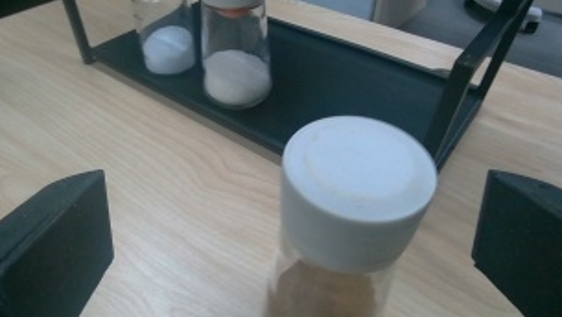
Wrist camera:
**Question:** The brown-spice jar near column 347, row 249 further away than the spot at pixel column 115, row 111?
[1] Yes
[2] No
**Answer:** 2

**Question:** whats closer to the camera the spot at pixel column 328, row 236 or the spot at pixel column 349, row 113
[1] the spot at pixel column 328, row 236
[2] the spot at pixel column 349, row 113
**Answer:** 1

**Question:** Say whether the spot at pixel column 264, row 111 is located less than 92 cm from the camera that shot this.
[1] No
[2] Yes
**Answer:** 2

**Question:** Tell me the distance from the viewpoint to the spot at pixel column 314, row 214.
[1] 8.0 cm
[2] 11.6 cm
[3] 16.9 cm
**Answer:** 3

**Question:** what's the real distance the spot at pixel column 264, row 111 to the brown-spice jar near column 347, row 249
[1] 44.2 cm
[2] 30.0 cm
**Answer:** 2

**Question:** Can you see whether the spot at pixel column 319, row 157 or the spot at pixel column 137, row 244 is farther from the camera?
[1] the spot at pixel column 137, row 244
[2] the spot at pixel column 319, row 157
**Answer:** 1

